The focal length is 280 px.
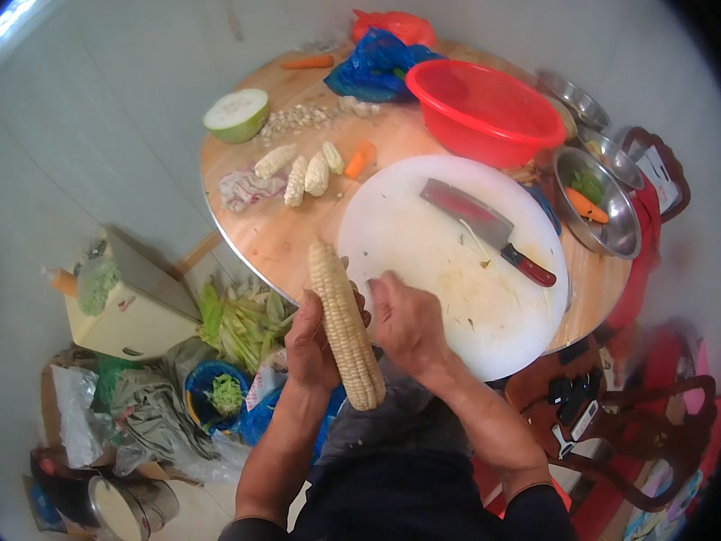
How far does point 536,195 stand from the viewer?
515 millimetres

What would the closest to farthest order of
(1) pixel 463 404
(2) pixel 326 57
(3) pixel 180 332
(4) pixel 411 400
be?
(1) pixel 463 404, (4) pixel 411 400, (2) pixel 326 57, (3) pixel 180 332

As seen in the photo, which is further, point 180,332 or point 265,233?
point 180,332

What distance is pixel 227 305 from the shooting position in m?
0.965

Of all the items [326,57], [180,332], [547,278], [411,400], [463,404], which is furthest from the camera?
[180,332]

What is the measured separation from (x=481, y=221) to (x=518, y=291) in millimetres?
136

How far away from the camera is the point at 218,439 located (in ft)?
2.254

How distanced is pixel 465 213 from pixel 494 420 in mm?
329

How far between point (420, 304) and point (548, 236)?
35.3cm

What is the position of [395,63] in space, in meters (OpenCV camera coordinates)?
(0.109, -0.566, 0.602)

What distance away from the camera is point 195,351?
0.871m

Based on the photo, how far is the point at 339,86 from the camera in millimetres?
612

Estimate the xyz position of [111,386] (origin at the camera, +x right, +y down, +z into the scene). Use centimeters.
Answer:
(-97.9, 46.2, 69.3)

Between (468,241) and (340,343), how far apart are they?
273 millimetres

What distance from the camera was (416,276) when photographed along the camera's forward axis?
41.5 centimetres

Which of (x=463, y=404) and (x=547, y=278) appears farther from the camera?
(x=547, y=278)

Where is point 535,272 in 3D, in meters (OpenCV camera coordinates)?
(0.292, 0.002, 0.396)

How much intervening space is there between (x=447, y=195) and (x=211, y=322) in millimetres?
915

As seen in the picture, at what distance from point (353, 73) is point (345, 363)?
0.681 m

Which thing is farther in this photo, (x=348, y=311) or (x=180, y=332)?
(x=180, y=332)

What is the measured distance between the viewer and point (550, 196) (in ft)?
1.691

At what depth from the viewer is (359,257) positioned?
42.9cm

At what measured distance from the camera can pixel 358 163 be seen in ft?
1.705
